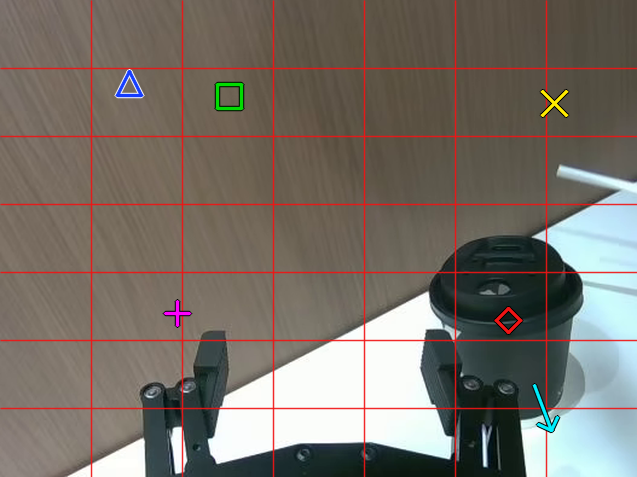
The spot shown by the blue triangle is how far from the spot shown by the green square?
6.9 cm
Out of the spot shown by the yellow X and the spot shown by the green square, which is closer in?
the spot shown by the green square
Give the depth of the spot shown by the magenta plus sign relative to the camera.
37.8 cm
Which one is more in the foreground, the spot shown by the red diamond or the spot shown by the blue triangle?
the spot shown by the red diamond
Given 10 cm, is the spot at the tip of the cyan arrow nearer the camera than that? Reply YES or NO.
NO
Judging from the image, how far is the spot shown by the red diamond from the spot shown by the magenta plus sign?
24.7 cm
